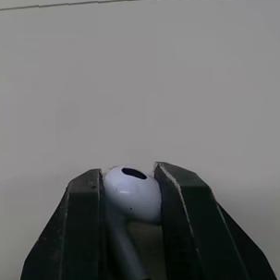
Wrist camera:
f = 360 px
- How far is the earbud seen at (132,193) located from the point at (204,230)? Give it in inches. Just the number.
= 1.0
- How far is the point at (44,232) located from the point at (140,268)? Give it in inches. Just the number.
= 1.0
- How far is the point at (101,234) located from the point at (133,209)? Give it in inches. Just the number.
= 0.9
- How far is the point at (28,10) located from the point at (171,251)? Give it in inches. Just the number.
= 5.7
- Judging by depth only, is the point at (140,268) nearer to the viewer than the point at (28,10)? Yes or no?
= yes
- What is the distance between the camera and the point at (101,234)? Give it in inches. Just the number.
= 2.7
- what is distance of the earbud seen at (132,193) to the camera
Give it in inches. Just the number.
= 3.5
